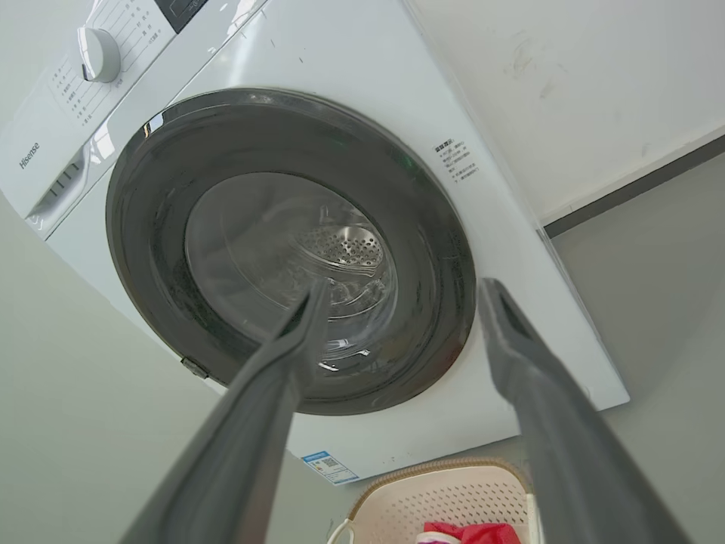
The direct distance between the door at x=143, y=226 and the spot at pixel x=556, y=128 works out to 35.5 inches.
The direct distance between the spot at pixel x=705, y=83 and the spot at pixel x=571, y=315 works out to 30.0 inches.
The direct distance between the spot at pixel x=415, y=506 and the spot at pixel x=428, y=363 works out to 10.4 inches.
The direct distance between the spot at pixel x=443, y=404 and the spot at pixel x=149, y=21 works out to 24.8 inches.
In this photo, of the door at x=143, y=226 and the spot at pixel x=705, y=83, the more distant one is the spot at pixel x=705, y=83.
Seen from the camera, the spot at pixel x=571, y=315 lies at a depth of 18.4 inches.
